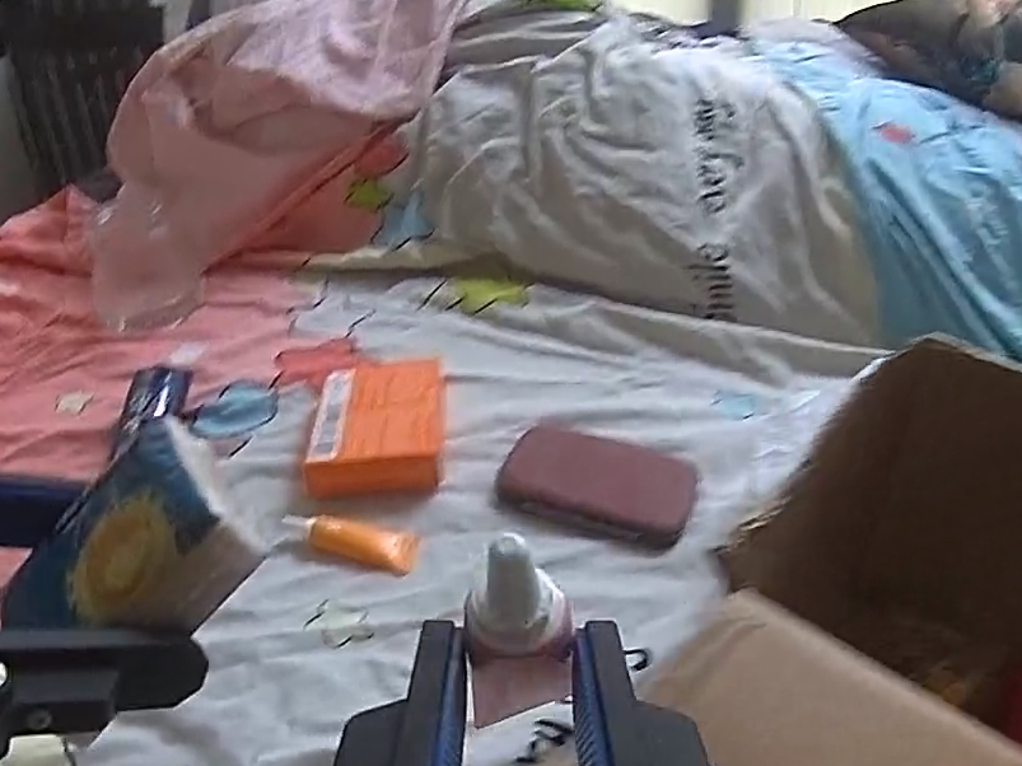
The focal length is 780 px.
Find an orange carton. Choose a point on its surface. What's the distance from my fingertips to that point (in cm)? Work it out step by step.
Where the fingertips would meet: pixel (522, 667), depth ≈ 12.9 cm
Orange carton: pixel (376, 434), depth ≈ 43.8 cm
Forward = object depth - fingertip depth = 43.8 - 12.9 = 30.9 cm
Right of the fingertips ≈ -8.0 cm
Down from the fingertips ≈ -4.6 cm
Straight-line distance = √(forward² + right² + down²) = √(30.9² + (-8.0)² + (-4.6)²) = 32.2 cm
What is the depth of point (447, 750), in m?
0.090
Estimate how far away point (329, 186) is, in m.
0.641
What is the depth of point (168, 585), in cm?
13.6
